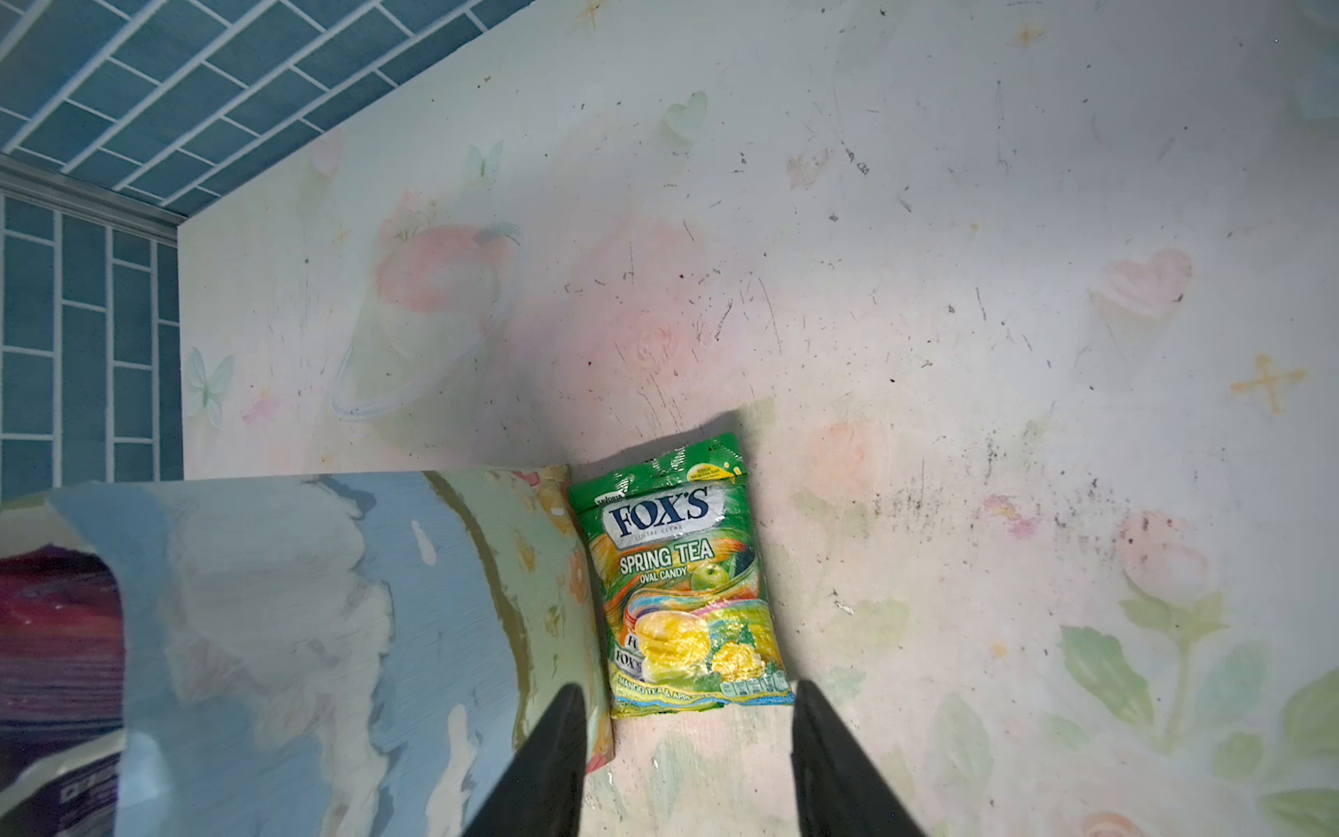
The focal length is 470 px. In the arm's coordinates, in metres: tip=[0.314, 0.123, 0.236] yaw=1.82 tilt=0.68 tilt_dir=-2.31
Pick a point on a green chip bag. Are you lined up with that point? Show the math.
Green chip bag: pixel (667, 521)
Going straight down, the gripper lands at: (819, 552)
Gap right in the picture ≈ -0.092 m
Gap up in the picture ≈ 0.017 m
Picture right, in the arm's axes = (cos(yaw), sin(yaw)) = (cos(1.82), sin(1.82)) = (-0.247, 0.969)
Picture up, in the arm's axes = (-sin(yaw), cos(yaw)) = (-0.969, -0.247)
Move = gap right × picture right + gap up × picture up = -0.092 × (-0.247, 0.969) + 0.017 × (-0.969, -0.247) = (0.006, -0.093) m
Target = tip + move = (0.314, 0.123) + (0.006, -0.093) = (0.320, 0.030) m
Distance to move = √(0.006² + (-0.093)²) = 0.093 m
Lined up (within 0.02 m)? 0.093 ≥ 0.02, so no
